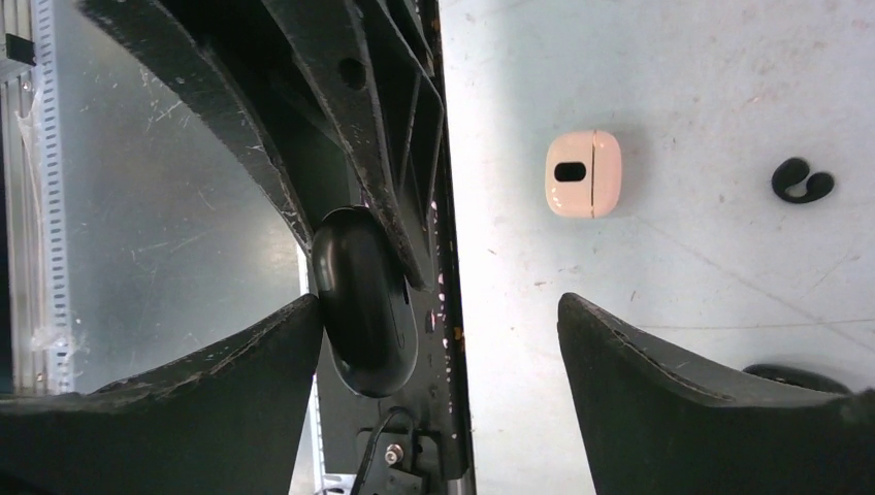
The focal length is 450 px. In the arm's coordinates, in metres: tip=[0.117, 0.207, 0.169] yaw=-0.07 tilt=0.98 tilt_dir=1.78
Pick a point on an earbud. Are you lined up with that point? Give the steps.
Earbud: at (794, 169)
Spot straight below the gripper: (534, 283)
Error right in the image ≈ 0.143 m
Error up in the image ≈ 0.062 m
Image right, in the arm's axes = (cos(yaw), sin(yaw)) = (cos(-0.07), sin(-0.07)) = (0.998, -0.070)
Image up, in the arm's axes = (-sin(yaw), cos(yaw)) = (0.070, 0.998)
Move = error right * image right + error up * image up = 0.143 * (0.998, -0.070) + 0.062 * (0.070, 0.998) = (0.147, 0.052) m
Goal = tip + move = (0.117, 0.207) + (0.147, 0.052) = (0.264, 0.259) m
Length of the move = sqrt(0.147^2 + 0.052^2) = 0.156 m
Lined up (within 0.02 m)? 0.156 >= 0.02, so no
